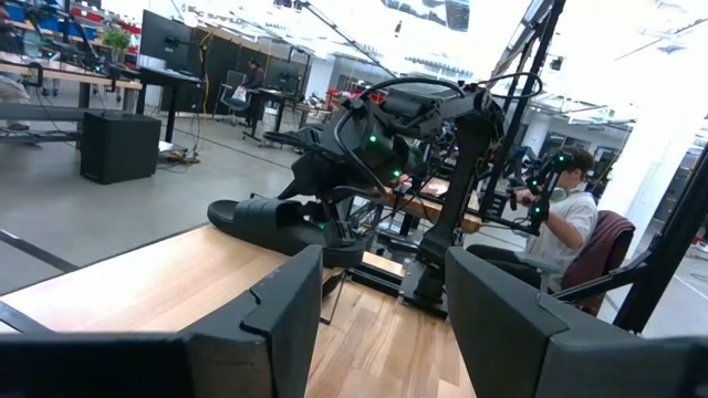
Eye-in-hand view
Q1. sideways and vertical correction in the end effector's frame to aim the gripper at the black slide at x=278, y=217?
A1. Left: 12.1 cm / down: 13.7 cm.

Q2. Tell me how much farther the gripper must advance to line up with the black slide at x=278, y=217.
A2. Around 37.1 cm.

